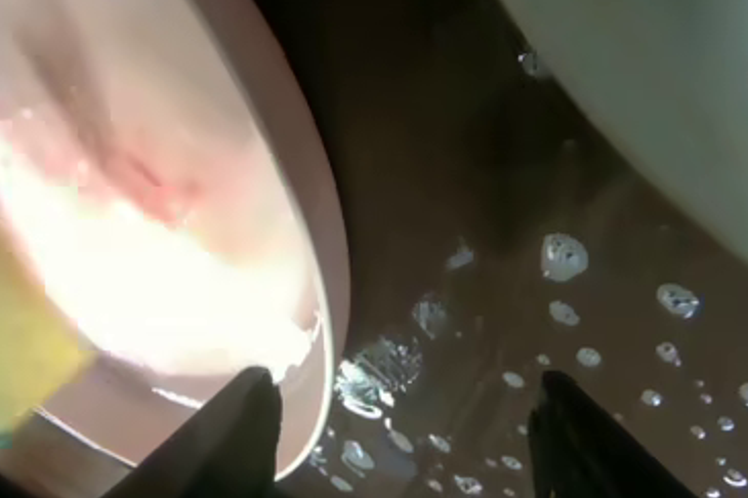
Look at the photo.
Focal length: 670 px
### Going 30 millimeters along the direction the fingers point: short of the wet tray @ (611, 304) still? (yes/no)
No

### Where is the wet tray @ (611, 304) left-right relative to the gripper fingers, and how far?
About 3 centimeters to the right, I think.

